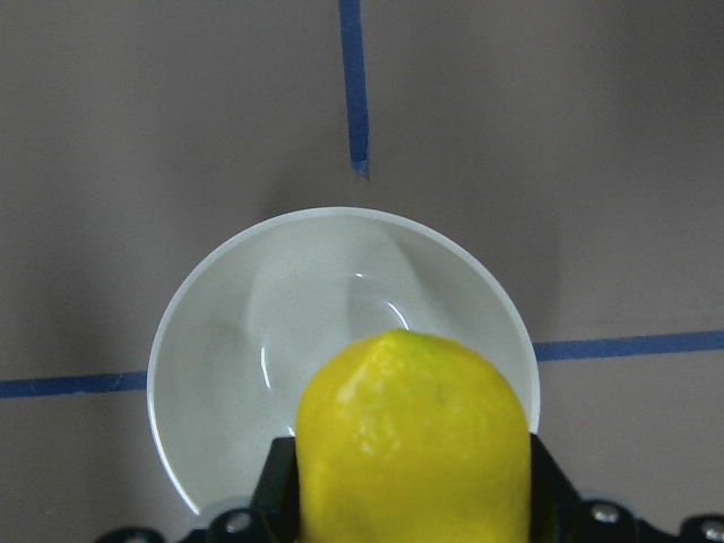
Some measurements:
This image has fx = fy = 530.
Checking: how far is the surface at (351, 296) from my camera right now? Round it. Tell me briefly. Answer: The camera is 27 cm from the surface at (351, 296).
Compute the depth of the lemon at pixel (413, 442) in camera coordinates. Round it. Tell me briefly. Answer: Looks like 12 cm.
Quick one: depth of the surface at (363, 282)? Round it. Tell me briefly. Answer: Around 26 cm.
Can you measure the surface at (31, 120) to the lemon at pixel (413, 442)? Round it. Tell me briefly. Answer: Looks like 25 cm.
Taking depth into account, what's the distance between the surface at (363, 282) and the surface at (351, 296)? Round it. Tell me briefly. Answer: approx 1 cm
distance camera the surface at (396, 184)
Round it. Tell me briefly. Answer: It's roughly 26 cm from the lens.
